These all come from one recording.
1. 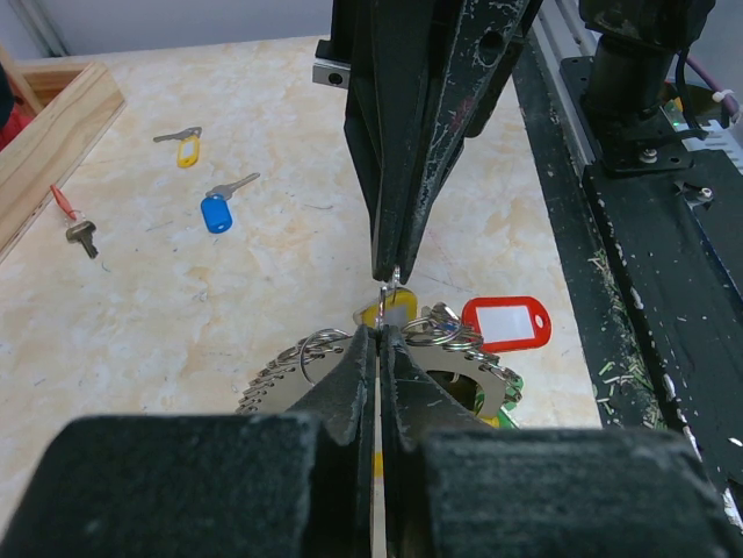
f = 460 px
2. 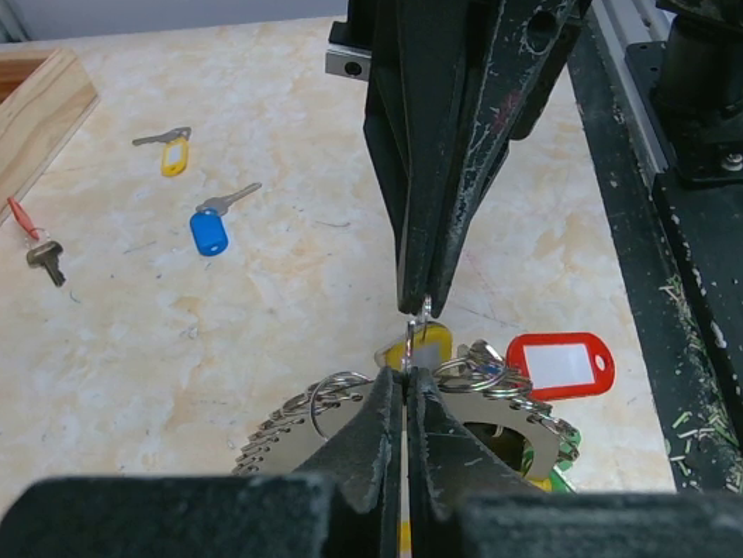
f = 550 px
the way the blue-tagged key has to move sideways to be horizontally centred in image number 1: right.
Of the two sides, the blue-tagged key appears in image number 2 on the left.
